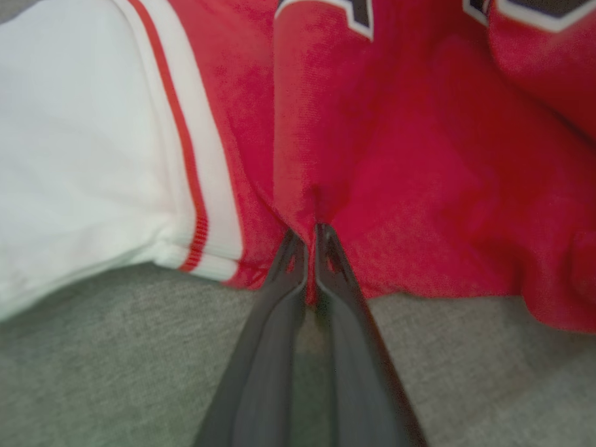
* **the spot at pixel x=365, y=191 observed depth:** 11 centimetres
* **the spot at pixel x=84, y=97 vs the spot at pixel x=254, y=248 depth delta:** 2 centimetres
* **camera range to the garment @ x=438, y=207:** 11 centimetres
